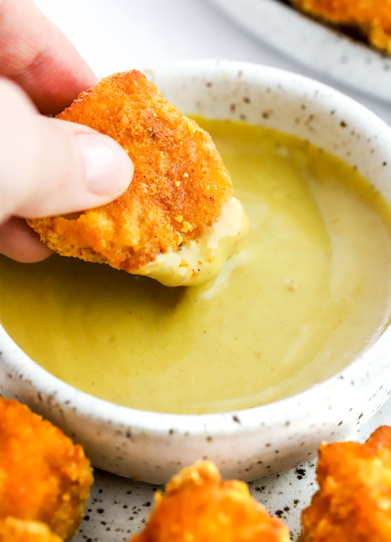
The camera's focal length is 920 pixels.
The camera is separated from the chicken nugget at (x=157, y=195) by 8in.
